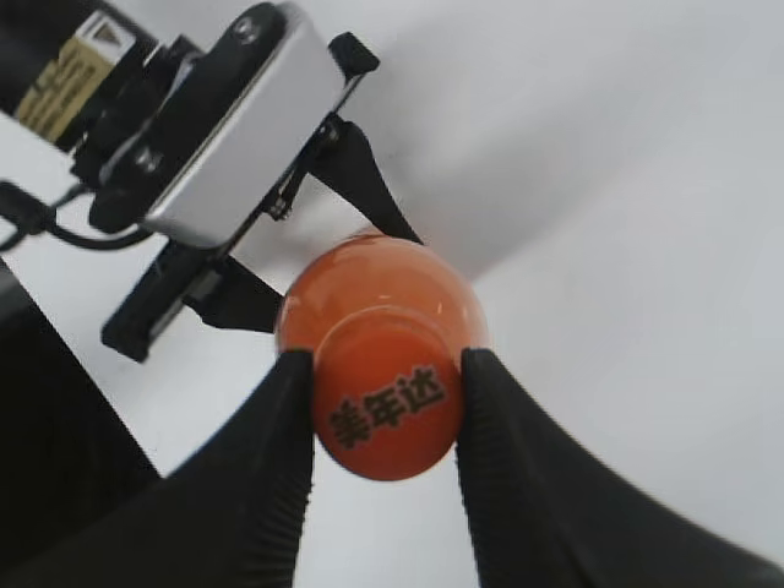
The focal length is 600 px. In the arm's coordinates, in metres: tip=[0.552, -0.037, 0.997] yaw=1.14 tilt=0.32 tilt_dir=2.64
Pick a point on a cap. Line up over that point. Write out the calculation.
Cap: at (388, 410)
Where the gripper would land: (389, 397)
Error right in the image ≈ 0.000 m
Error up in the image ≈ 0.001 m
Image right, in the arm's axes = (cos(yaw), sin(yaw)) = (cos(1.14), sin(1.14)) = (0.418, 0.909)
Image up, in the arm's axes = (-sin(yaw), cos(yaw)) = (-0.909, 0.418)
Move = error right × image right + error up × image up = 0.000 × (0.418, 0.909) + 0.001 × (-0.909, 0.418) = (-0.001, 0.000) m
New position = tip + move = (0.552, -0.037) + (-0.001, 0.000) = (0.551, -0.037) m
Length of the move = √((-0.001)² + 0.000²) = 0.001 m
Lined up to begin with (within 0.02 m)? 0.001 < 0.02, so yes
